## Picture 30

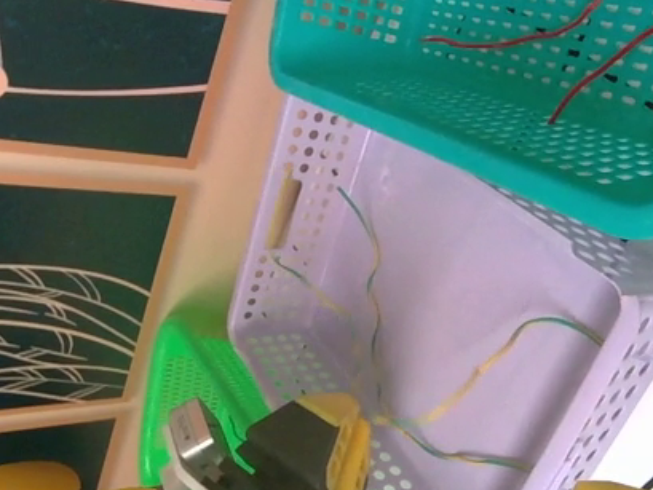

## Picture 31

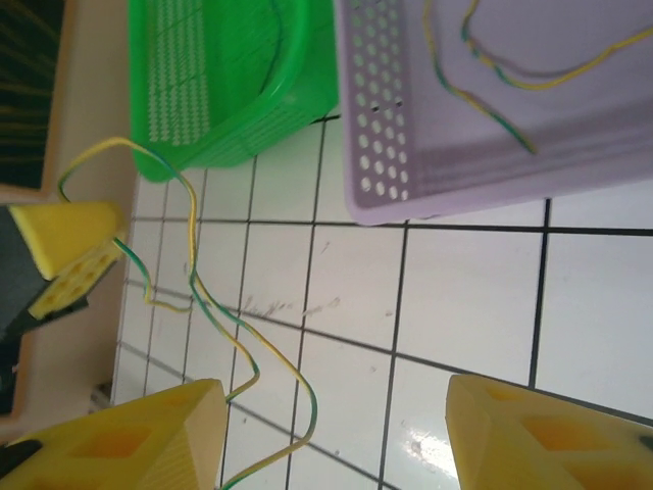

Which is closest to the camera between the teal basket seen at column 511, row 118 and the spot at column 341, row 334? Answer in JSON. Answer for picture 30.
{"value": "teal basket seen at column 511, row 118"}
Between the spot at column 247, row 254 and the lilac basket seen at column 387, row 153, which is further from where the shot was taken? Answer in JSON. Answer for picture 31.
{"value": "spot at column 247, row 254"}
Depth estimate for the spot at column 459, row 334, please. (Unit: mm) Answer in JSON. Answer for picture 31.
{"value_mm": 280}
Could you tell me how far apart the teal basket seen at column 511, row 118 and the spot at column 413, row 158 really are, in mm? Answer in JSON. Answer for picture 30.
{"value_mm": 143}
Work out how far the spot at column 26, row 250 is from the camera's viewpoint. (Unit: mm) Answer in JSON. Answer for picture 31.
{"value_mm": 170}
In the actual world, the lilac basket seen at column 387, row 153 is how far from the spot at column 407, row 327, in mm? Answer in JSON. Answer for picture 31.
{"value_mm": 131}
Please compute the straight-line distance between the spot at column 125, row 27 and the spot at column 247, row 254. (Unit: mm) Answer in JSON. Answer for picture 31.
{"value_mm": 538}
